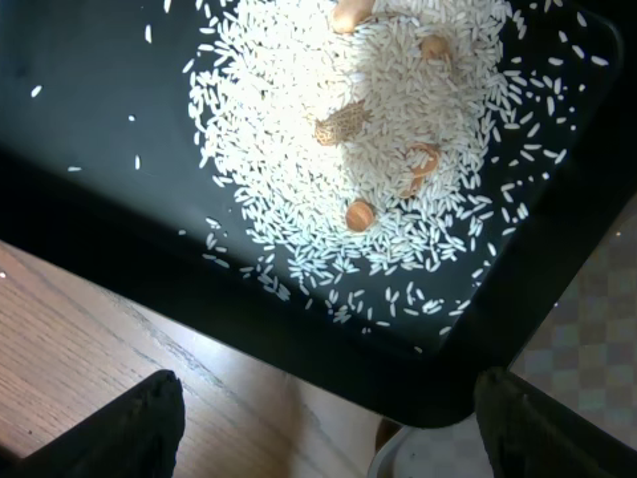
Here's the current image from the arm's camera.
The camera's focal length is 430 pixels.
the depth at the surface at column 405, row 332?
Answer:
Approx. 0.21 meters
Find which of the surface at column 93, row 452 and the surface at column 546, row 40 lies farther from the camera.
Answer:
The surface at column 546, row 40
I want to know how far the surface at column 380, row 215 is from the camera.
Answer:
Approx. 0.19 meters
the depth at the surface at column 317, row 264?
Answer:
Approx. 0.20 meters
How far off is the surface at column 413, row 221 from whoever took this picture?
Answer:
Approx. 0.19 meters
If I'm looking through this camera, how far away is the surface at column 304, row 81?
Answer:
Approx. 0.18 meters
